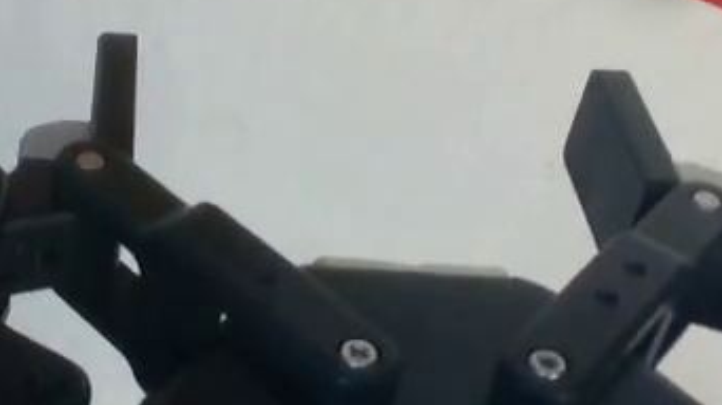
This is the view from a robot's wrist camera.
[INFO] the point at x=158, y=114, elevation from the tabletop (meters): 0.000
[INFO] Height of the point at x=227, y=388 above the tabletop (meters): 0.366
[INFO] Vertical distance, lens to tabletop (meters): 0.463
